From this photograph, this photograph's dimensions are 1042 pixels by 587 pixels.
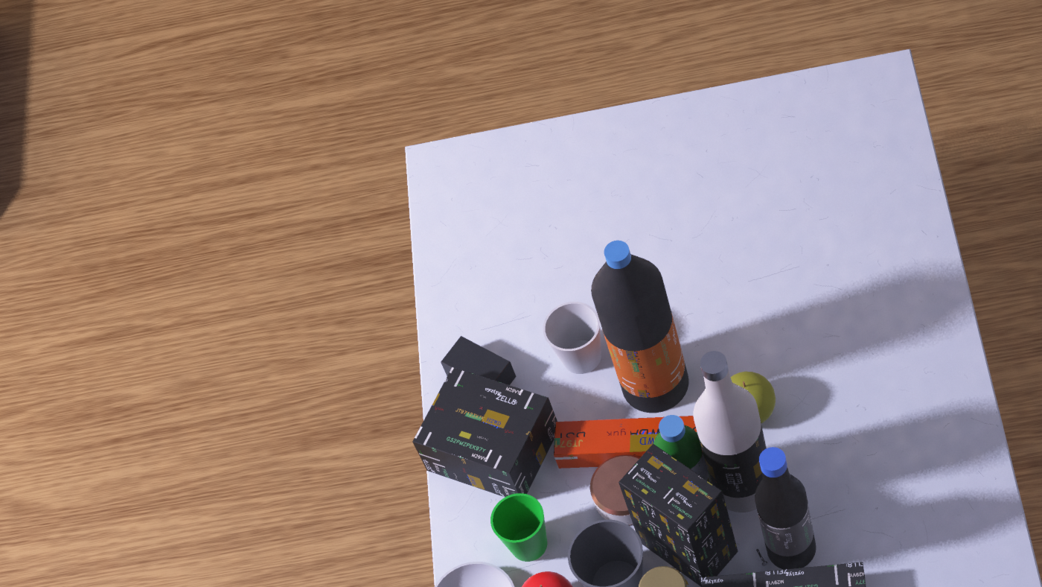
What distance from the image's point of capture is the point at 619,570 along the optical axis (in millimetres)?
2586

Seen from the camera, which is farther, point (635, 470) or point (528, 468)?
point (528, 468)

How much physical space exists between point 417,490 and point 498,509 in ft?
2.991

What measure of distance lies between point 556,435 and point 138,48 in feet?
5.961

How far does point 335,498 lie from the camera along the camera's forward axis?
3511 millimetres

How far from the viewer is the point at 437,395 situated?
268.5 cm

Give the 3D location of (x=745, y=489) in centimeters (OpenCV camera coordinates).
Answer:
(27.2, 23.8, 255.0)

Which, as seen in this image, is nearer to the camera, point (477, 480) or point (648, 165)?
point (477, 480)

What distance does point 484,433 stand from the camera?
2.641 meters

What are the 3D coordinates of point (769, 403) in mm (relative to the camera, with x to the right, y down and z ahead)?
(311, 137, 2623)

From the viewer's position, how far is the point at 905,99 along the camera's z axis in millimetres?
2888

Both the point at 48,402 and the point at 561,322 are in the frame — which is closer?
the point at 561,322

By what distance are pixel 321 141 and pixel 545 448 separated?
139.5 centimetres

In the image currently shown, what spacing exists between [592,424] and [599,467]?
2.44 inches

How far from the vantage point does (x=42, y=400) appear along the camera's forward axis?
12.274 ft

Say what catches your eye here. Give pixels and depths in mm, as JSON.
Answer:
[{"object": "box", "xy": [679, 515], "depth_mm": 2432}]

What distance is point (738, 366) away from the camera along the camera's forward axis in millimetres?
2713

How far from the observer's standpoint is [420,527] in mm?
3449
